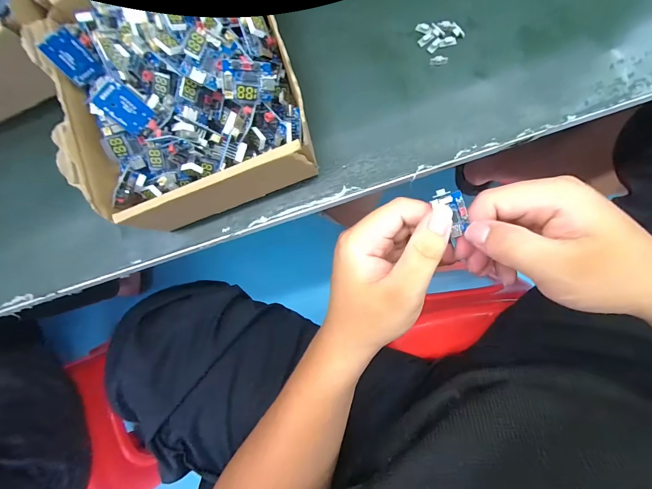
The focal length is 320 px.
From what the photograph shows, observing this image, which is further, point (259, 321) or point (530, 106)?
point (259, 321)

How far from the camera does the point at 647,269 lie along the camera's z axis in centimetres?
18.5

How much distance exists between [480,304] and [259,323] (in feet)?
1.18

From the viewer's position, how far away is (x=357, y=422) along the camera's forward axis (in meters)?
0.37

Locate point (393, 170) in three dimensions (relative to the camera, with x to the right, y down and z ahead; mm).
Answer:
(49, -54, 233)

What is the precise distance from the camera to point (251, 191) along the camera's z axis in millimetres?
235

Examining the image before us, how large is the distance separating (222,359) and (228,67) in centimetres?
29.3

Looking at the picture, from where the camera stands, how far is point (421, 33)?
23.0 cm

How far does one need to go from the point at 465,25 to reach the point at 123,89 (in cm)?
23.1

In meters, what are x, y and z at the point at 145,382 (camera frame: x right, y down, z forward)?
(-0.202, 0.155, 0.357)

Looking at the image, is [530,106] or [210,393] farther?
[210,393]

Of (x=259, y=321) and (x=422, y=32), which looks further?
(x=259, y=321)

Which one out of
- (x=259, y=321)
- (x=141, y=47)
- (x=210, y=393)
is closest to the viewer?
(x=141, y=47)

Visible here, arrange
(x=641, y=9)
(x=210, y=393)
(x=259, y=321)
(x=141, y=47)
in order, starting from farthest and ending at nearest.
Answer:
(x=259, y=321), (x=210, y=393), (x=641, y=9), (x=141, y=47)

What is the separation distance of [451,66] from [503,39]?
0.04 meters

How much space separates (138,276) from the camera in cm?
111.4

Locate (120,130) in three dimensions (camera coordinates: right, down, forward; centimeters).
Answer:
(-13.3, -7.4, 20.7)

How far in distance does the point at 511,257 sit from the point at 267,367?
285 millimetres

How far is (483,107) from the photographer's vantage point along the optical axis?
0.736ft

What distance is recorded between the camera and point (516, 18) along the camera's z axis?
0.22 metres

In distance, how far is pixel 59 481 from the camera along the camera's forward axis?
21.60 inches

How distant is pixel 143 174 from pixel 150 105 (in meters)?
0.04

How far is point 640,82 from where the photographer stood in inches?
8.29
